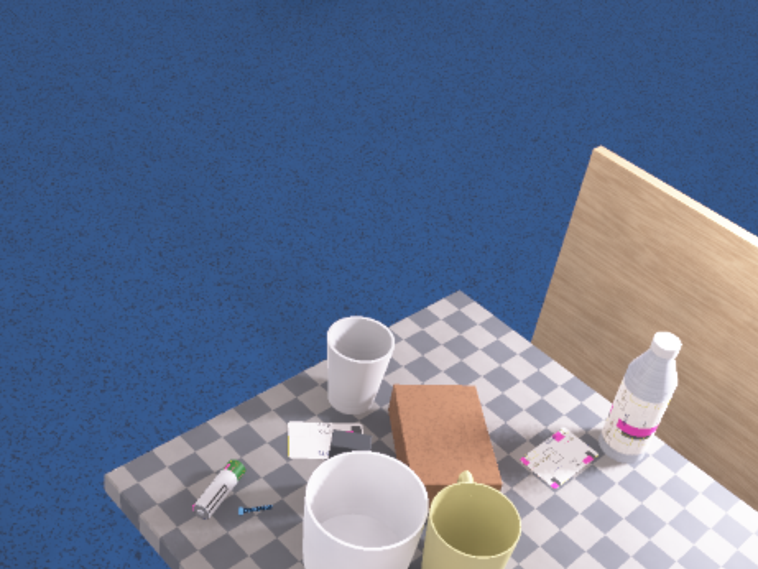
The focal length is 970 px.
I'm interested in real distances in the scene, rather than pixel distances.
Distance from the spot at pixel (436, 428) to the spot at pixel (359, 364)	11.3 cm
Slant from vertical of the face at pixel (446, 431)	90°
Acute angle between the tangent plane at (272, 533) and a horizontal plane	0°
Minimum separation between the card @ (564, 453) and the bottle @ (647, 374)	0.9 cm
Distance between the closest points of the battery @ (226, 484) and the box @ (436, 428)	16.9 cm
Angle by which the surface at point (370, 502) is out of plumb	5°
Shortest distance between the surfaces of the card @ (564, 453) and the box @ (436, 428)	4.7 cm
